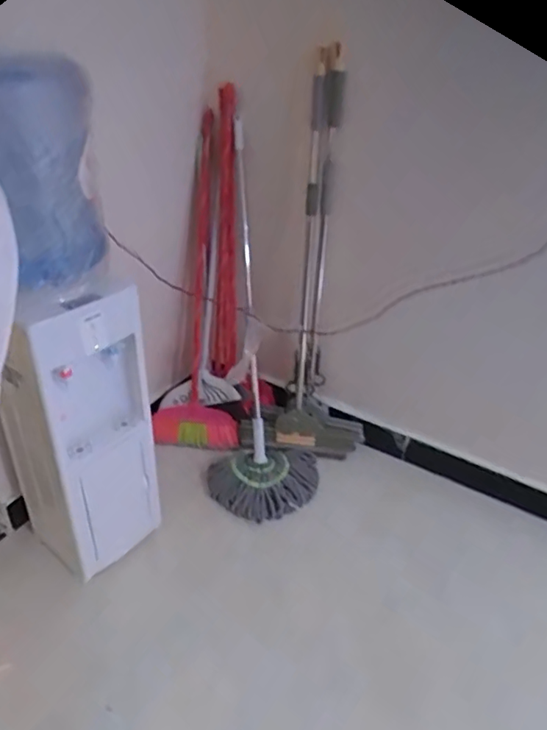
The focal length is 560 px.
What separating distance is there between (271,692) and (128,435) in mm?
679

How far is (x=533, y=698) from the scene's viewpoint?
129.5 cm

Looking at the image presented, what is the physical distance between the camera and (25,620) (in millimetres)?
1322

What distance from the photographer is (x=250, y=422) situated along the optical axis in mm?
1805

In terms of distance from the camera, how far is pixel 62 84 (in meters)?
1.08

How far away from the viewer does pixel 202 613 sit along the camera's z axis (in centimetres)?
140.9

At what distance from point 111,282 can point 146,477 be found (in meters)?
0.54

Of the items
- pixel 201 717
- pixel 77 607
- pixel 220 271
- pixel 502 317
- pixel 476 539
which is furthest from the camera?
pixel 220 271

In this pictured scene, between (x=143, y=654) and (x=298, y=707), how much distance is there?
1.243ft

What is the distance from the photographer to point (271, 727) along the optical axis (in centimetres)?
122.3

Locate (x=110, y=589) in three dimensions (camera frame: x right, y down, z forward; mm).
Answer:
(-414, 571, 1420)

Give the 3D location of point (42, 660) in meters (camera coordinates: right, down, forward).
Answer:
(-0.525, 0.671, 1.270)

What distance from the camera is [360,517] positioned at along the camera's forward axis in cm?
167.2

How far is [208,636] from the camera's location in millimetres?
1372

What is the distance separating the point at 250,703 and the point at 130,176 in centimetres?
165.8

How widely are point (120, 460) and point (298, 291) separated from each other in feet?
2.35

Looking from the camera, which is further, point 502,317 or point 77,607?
point 77,607

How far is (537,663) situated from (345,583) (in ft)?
1.62

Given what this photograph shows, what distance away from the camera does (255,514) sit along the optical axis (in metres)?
1.59

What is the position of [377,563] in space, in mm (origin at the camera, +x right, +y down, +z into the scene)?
(292, 556, 1568)

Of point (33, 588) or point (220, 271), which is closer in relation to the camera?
point (33, 588)

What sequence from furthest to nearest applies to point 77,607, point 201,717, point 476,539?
point 476,539
point 77,607
point 201,717

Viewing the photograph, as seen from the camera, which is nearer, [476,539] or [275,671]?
[275,671]
